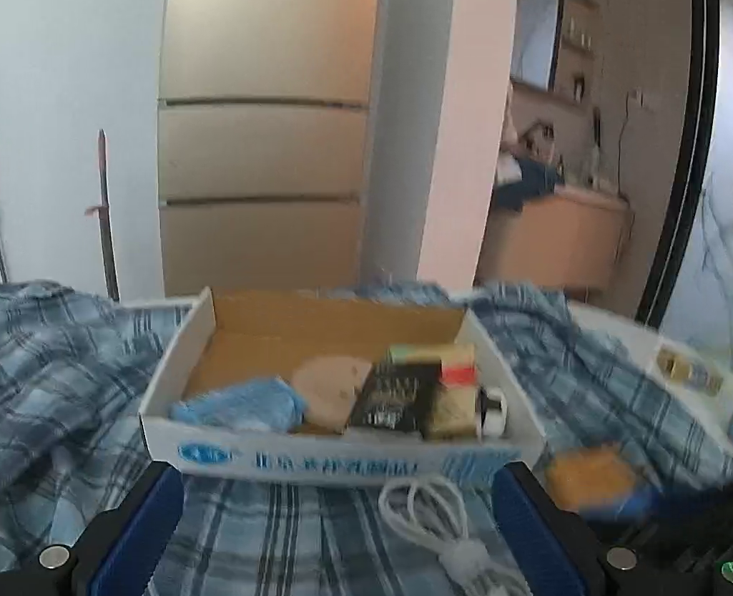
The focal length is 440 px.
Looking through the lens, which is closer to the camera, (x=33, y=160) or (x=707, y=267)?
(x=33, y=160)

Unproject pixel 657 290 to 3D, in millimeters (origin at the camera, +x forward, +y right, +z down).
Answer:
(1783, 1402, -73)

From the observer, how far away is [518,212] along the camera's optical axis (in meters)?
1.450

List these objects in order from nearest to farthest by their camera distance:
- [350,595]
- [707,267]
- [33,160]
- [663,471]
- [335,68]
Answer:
[350,595], [663,471], [335,68], [33,160], [707,267]

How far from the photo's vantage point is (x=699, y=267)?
62.33 inches

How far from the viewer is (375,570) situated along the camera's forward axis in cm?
18.8

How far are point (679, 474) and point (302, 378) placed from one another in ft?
0.968

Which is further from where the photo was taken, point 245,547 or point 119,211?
point 119,211

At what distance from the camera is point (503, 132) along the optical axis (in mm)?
1352

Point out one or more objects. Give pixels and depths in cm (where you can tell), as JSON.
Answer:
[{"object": "dark pack", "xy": [396, 396], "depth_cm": 25.3}, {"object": "red band", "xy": [458, 374]}, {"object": "coiled white charging cable", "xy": [471, 561]}]

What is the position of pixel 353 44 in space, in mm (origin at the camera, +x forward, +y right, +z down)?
(979, -22, -644)

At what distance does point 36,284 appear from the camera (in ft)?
1.112

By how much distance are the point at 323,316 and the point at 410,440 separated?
0.185 metres

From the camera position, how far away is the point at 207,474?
0.227 m

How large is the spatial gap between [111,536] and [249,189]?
1049mm

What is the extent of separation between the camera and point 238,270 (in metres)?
1.105

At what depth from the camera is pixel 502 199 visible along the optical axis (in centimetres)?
143.5

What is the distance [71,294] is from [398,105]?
4.382 ft
